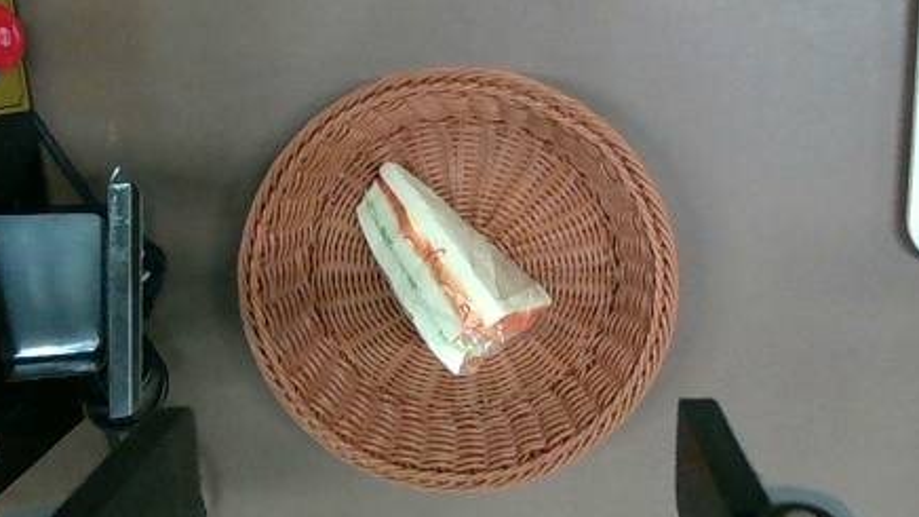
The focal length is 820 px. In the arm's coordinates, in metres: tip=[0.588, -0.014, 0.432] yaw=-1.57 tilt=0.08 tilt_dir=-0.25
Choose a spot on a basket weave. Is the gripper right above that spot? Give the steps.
Basket weave: at (528, 165)
Going straight down, the gripper lands at: (518, 159)
Offset right in the picture ~ 0.006 m
Offset up in the picture ~ -0.005 m
Picture right, in the arm's axes = (cos(yaw), sin(yaw)) = (cos(-1.57), sin(-1.57)) = (0.001, -1.000)
Picture up, in the arm's axes = (-sin(yaw), cos(yaw)) = (1.000, 0.001)
Move = offset right * picture right + offset up * picture up = 0.006 * (0.001, -1.000) + (-0.005) * (1.000, 0.001) = (-0.005, -0.006) m
Goal = tip + move = (0.588, -0.014) + (-0.005, -0.006) = (0.583, -0.020) m
Distance to move = sqrt((-0.005)**2 + (-0.006)**2) = 0.008 m
Lined up (within 0.02 m)? 0.008 < 0.02, so yes
